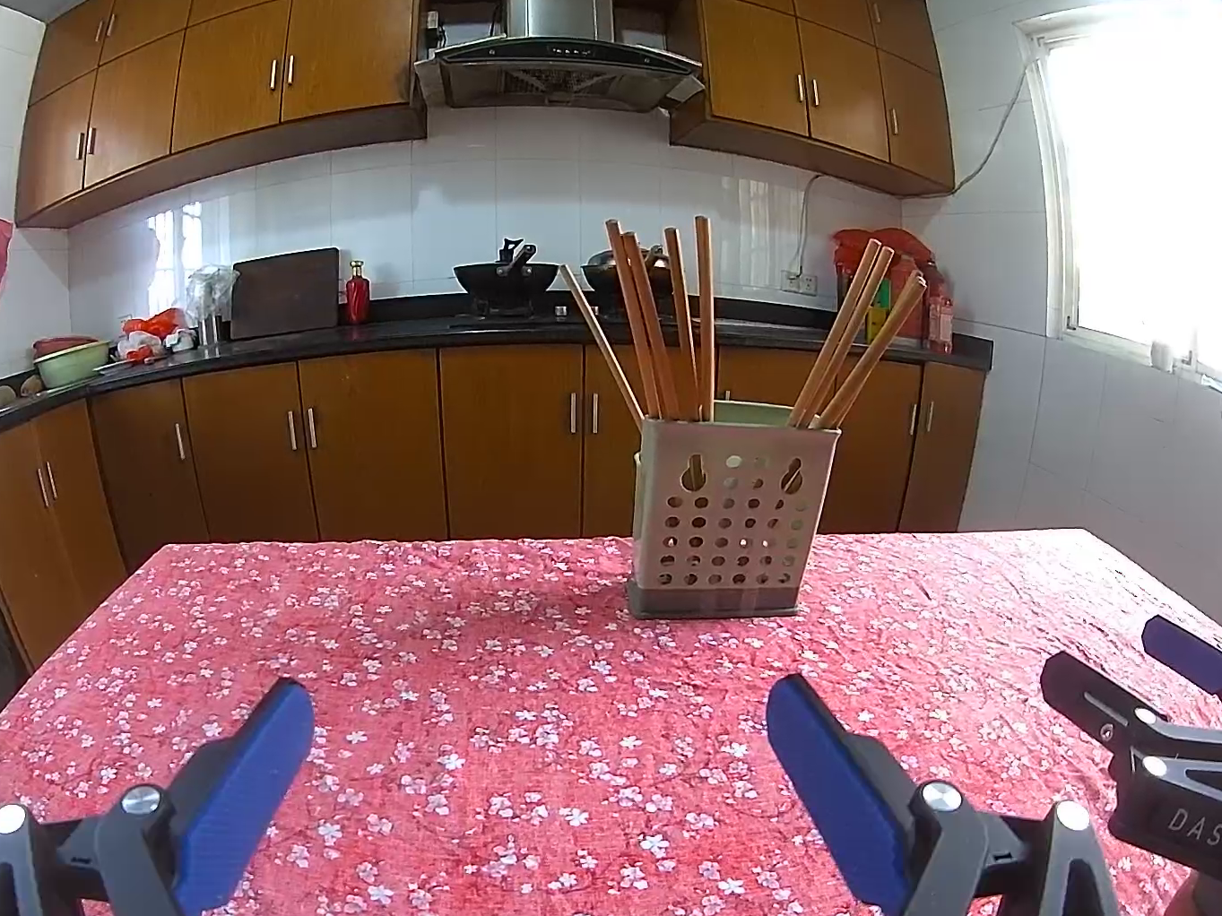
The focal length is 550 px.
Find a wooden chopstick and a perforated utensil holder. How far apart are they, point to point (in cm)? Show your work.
Wooden chopstick: pixel (836, 413), depth ~ 30.8 cm
Perforated utensil holder: pixel (731, 494), depth ~ 33.6 cm
Gap in the image plane ~ 8.3 cm
Depth gap = 33.6 - 30.8 = 2.8 cm
Distance = sqrt(gap in the image plane**2 + depth gap**2) = sqrt(8.3**2 + 2.8**2) = 8.8 cm
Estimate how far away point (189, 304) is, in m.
1.55
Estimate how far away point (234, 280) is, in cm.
157.5
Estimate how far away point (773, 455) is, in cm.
32.3
